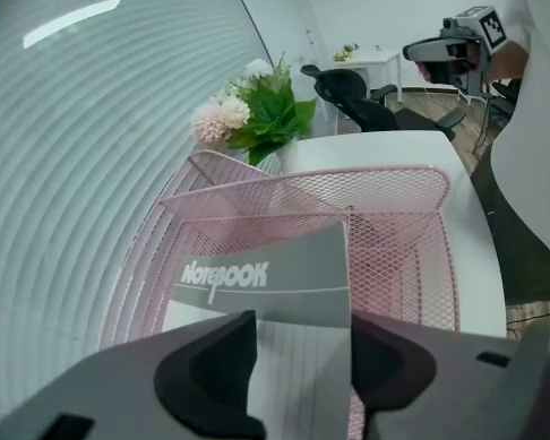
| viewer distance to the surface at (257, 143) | 26.7 cm |
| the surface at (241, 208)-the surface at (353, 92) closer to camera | the surface at (241, 208) |
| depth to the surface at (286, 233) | 18.5 cm |
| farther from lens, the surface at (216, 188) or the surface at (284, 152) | the surface at (284, 152) |
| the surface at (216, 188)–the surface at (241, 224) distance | 5.5 cm |
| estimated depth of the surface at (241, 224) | 20.1 cm |
